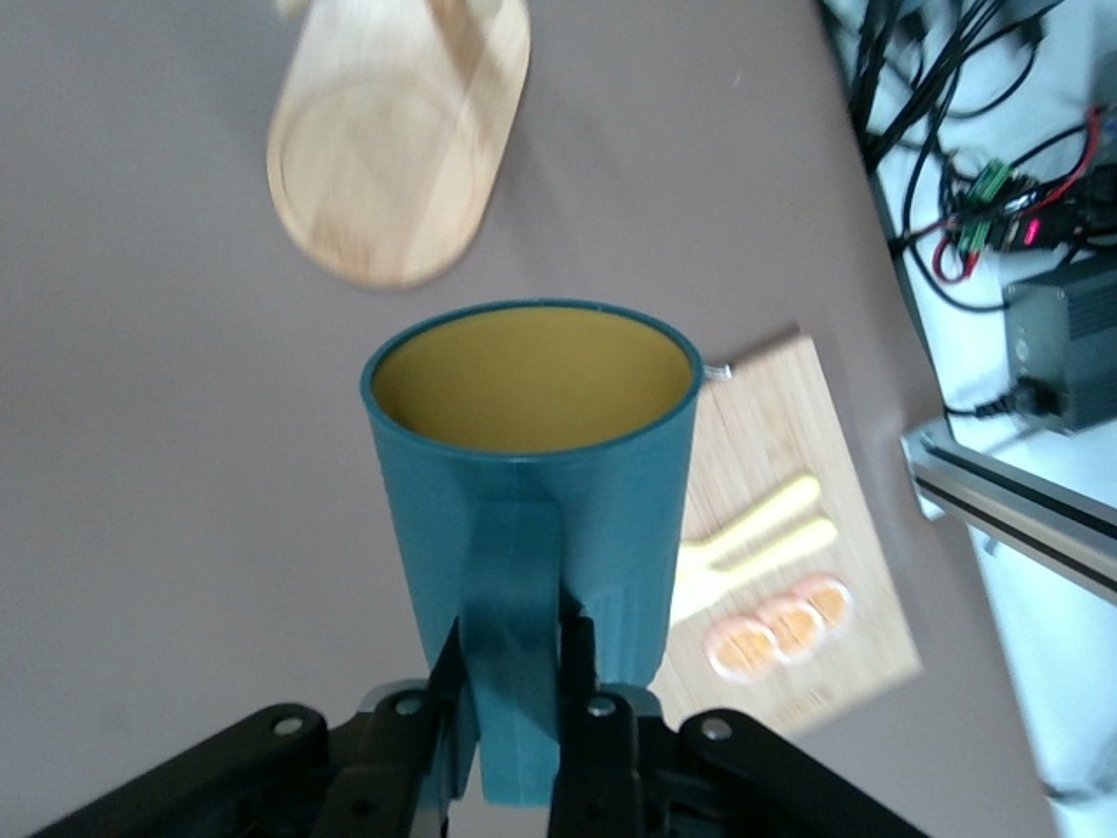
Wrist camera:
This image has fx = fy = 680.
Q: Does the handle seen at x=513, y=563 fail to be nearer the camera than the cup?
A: No
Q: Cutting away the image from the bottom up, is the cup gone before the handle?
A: No
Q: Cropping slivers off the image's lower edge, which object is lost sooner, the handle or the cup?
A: The handle
